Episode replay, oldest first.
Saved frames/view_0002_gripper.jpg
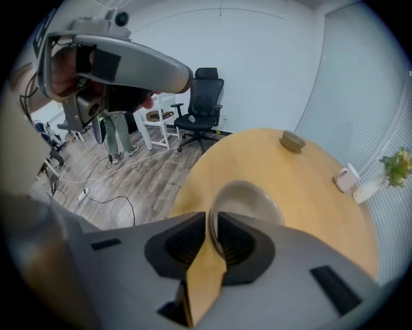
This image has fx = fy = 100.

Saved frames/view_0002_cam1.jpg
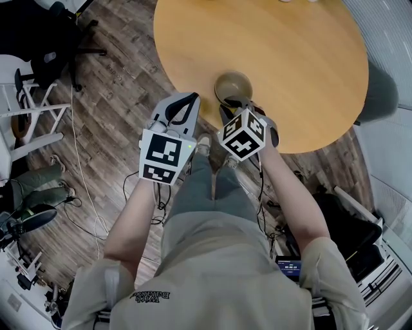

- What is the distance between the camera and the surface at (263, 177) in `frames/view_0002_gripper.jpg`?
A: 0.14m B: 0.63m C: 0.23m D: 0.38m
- C
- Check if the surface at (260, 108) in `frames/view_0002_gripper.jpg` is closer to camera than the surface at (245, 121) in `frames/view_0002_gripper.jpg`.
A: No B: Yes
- B
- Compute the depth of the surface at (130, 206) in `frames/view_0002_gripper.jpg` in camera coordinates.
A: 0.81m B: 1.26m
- A
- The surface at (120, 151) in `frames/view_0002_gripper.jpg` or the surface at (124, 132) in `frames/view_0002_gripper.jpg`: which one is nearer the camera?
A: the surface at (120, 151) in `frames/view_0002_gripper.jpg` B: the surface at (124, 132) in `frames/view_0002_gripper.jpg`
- B
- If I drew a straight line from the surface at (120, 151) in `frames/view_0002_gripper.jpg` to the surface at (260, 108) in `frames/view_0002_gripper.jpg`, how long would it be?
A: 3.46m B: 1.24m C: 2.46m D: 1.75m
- C
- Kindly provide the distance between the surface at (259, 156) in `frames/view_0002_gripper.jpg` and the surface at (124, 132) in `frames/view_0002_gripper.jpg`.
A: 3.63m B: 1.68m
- B
